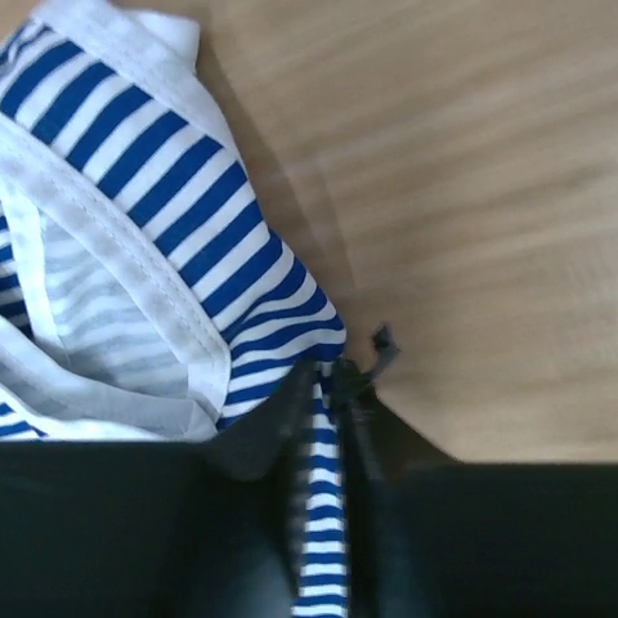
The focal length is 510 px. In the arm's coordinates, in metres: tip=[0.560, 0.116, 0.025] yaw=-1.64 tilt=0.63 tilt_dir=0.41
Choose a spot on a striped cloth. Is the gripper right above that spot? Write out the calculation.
Striped cloth: pixel (75, 108)
Spot straight below the gripper: (326, 365)
Error right in the picture ≈ -0.057 m
Error up in the picture ≈ 0.071 m
Picture right, in the arm's axes = (cos(yaw), sin(yaw)) = (cos(-1.64), sin(-1.64)) = (-0.069, -0.998)
Picture up, in the arm's axes = (-sin(yaw), cos(yaw)) = (0.998, -0.069)
Move = error right × picture right + error up × picture up = -0.057 × (-0.069, -0.998) + 0.071 × (0.998, -0.069) = (0.075, 0.052) m
New position = tip + move = (0.560, 0.116) + (0.075, 0.052) = (0.635, 0.168) m
Distance to move = √(0.075² + 0.052²) = 0.091 m
Lined up (within 0.02 m)? 0.091 ≥ 0.02, so no
